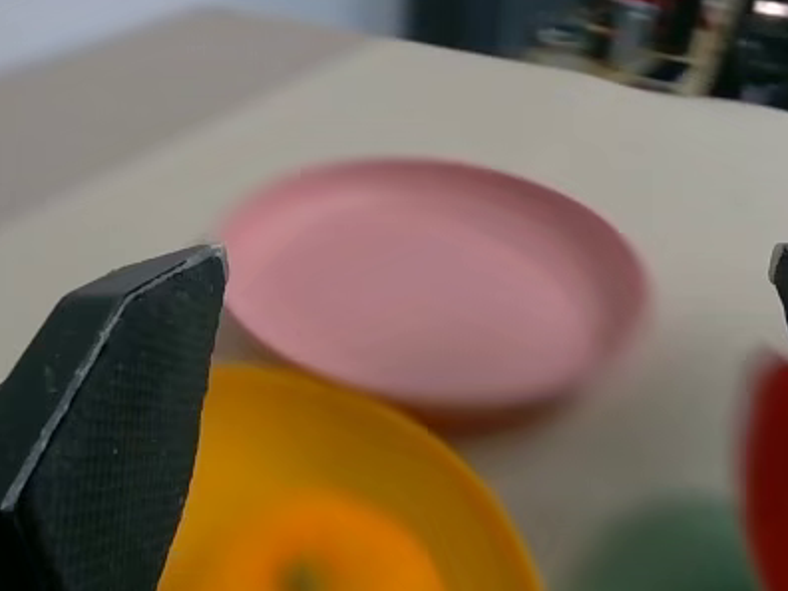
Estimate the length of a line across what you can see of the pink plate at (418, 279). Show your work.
True span: about 18.8 cm
Endpoints: (228, 223), (625, 340)
Span in pixels = sqrt((625 - 228)^2 + (340 - 223)^2) = 414 px
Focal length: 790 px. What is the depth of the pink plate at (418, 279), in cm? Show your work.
Depth = focal length * true span / span in pixels = 790 * 18.8 / 414 = 35.9 cm
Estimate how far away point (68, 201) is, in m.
0.424
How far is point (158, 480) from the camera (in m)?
0.078
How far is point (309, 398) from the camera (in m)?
0.273
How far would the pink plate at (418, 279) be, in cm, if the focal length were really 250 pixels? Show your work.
Depth = focal length * true span / span in pixels = 250 * 18.8 / 414 = 11.4 cm
